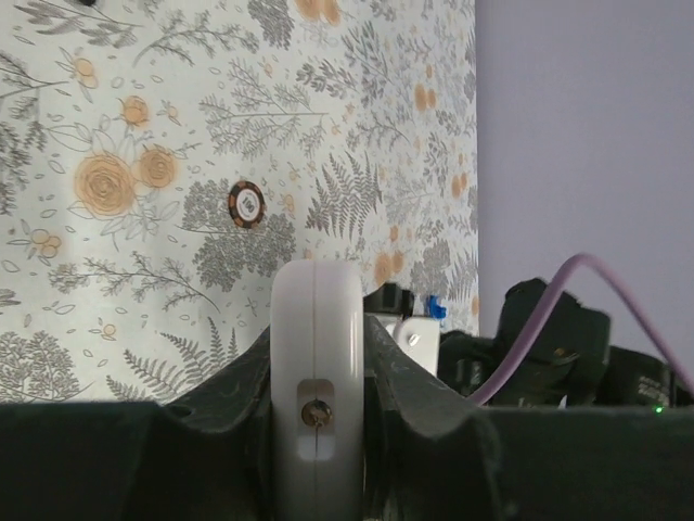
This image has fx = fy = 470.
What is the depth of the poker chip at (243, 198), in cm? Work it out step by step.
Real span ≈ 4.0 cm
Opposite edges: (238, 181), (253, 227)
Span in pixels = √((253 − 238)² + (227 − 181)²) = 48 px
Distance from the camera = focal length × real span ÷ span in pixels = 470 × 4.0 ÷ 48 = 39.2 cm
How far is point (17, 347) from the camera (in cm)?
25.8
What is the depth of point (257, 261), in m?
0.41
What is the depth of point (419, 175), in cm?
67.4
